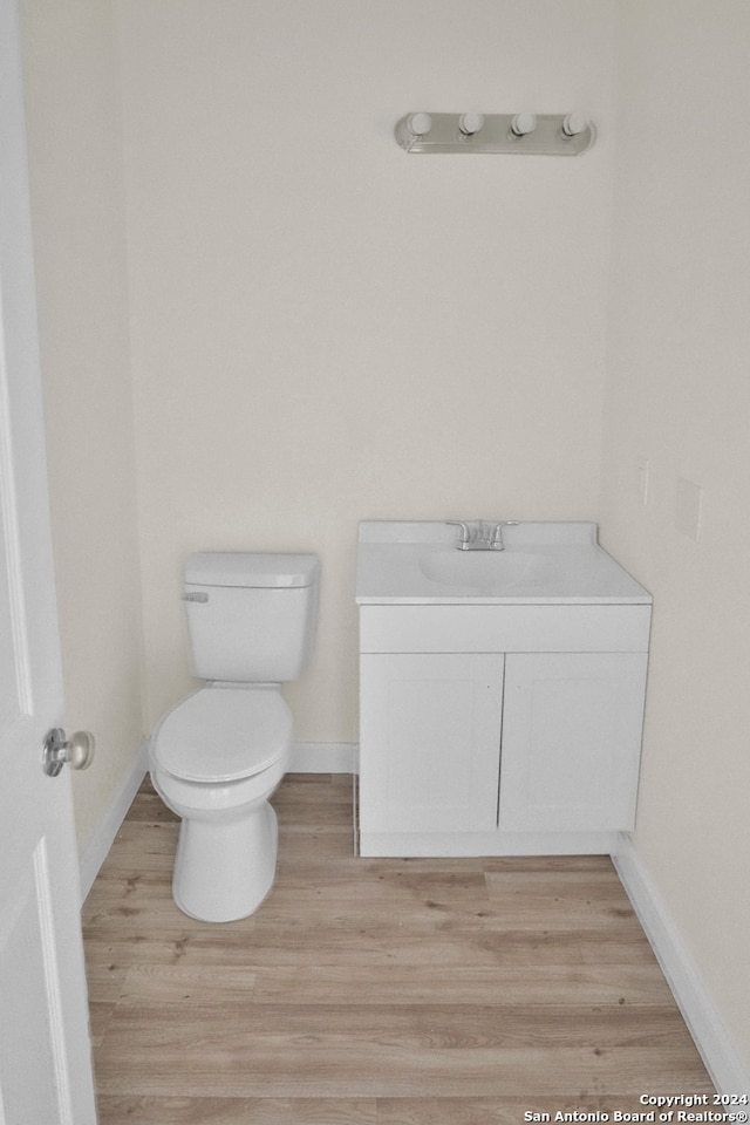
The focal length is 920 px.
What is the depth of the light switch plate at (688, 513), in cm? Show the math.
Opposite edges: (689, 481), (686, 537)
Physical size ≈ 12.5 cm
Apparent size = sqrt((689 - 686)^2 + (537 - 481)^2) = 56 px
Depth = focal length * physical size / apparent size = 920 * 12.5 / 56 = 205.4 cm
